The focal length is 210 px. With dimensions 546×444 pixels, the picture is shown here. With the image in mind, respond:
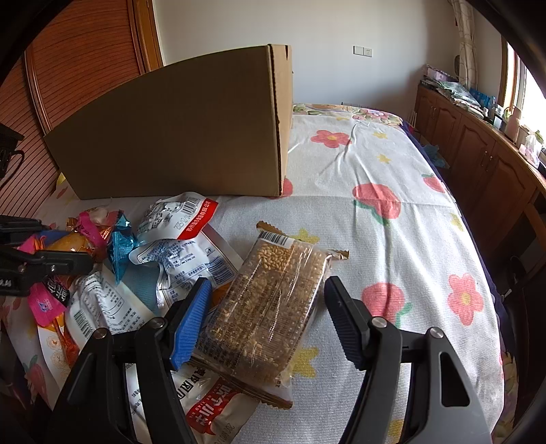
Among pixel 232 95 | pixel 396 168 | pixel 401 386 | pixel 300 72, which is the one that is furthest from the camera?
pixel 300 72

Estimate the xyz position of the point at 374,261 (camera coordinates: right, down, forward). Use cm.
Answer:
(6.9, 2.1, 12.2)

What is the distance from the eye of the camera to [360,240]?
0.438 feet

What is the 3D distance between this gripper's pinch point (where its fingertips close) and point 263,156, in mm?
86

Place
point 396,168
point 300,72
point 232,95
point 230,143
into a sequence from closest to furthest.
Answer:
point 232,95 < point 230,143 < point 396,168 < point 300,72

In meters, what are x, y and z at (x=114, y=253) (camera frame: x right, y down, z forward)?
(-0.098, 0.015, 0.108)

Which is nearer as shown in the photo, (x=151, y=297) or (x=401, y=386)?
(x=401, y=386)

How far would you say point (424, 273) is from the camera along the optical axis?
0.362ft

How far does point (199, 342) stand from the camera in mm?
87

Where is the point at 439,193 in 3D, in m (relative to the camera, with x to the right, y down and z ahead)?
(0.173, -0.037, 0.158)

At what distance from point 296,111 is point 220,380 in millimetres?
1165

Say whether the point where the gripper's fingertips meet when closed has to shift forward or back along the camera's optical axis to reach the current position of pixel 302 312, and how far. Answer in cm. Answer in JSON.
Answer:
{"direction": "back", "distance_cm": 3.5}

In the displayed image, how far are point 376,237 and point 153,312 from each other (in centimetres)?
15.1

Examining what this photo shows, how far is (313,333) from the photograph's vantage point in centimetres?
9.8

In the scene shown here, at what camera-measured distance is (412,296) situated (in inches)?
4.01

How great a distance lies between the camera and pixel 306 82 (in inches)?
56.66

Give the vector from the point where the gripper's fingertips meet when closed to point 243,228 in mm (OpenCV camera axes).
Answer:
(-18, -37, 21)

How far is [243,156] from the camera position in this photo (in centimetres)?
14.0

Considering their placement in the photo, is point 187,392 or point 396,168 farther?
point 396,168

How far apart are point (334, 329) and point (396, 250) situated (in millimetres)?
71

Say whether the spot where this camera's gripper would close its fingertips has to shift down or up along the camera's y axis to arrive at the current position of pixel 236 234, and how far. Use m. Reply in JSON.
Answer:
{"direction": "up", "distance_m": 0.033}

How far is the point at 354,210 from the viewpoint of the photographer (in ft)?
0.499

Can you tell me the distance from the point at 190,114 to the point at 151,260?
3.82 inches

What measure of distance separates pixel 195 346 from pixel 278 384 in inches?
1.70

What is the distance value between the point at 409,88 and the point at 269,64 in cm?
199.9

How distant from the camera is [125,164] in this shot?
154 mm

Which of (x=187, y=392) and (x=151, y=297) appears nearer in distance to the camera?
(x=187, y=392)
